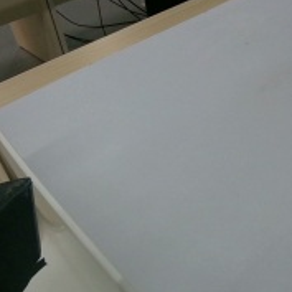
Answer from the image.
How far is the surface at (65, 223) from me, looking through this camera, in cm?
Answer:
Somewhere near 13.7 centimeters.
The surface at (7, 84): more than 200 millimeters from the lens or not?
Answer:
Yes
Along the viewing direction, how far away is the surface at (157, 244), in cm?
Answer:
Maybe 23.6 centimeters.
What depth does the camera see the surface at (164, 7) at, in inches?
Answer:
About 62.9 inches from the camera.
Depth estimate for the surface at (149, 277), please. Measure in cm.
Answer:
21.9 centimeters or so.
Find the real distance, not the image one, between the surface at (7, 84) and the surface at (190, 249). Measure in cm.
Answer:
Close to 35.8 centimeters.
